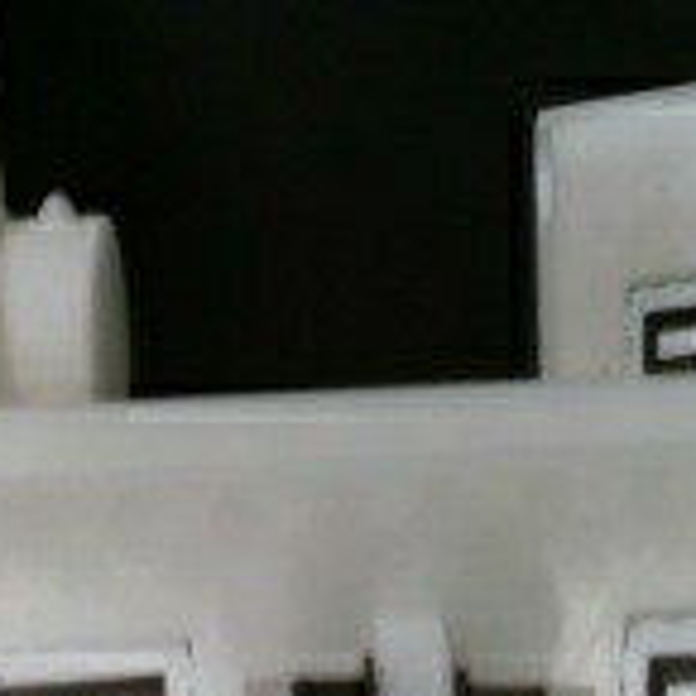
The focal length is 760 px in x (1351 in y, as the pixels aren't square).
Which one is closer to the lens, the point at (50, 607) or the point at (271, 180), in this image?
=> The point at (50, 607).
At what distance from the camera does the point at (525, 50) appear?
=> Around 13.5 cm.
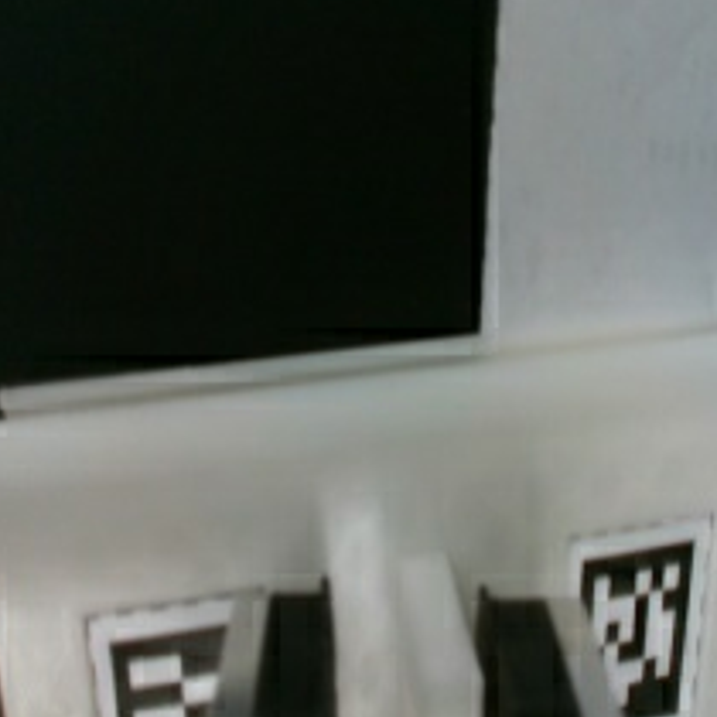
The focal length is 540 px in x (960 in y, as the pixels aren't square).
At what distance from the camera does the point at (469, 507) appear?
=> Around 8.0 cm.
